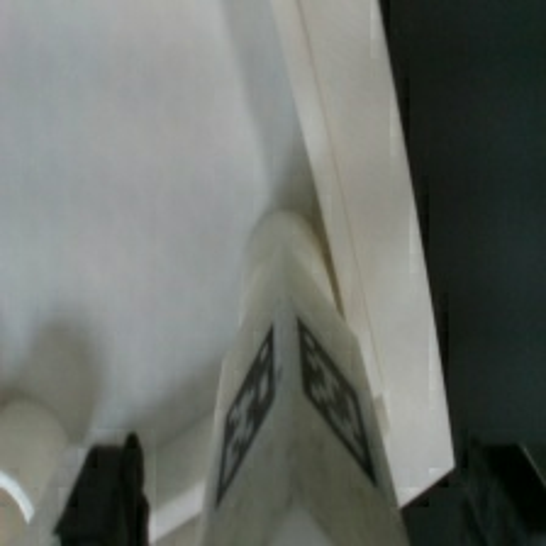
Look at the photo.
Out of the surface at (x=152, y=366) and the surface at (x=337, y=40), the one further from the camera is the surface at (x=152, y=366).
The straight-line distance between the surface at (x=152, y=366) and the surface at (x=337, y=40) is 10.1 cm.
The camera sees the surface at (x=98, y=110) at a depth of 13.6 cm.
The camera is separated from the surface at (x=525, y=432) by 17.5 cm.
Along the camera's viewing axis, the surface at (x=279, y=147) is 14.1 cm out.
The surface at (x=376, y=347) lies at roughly 13.1 cm from the camera.
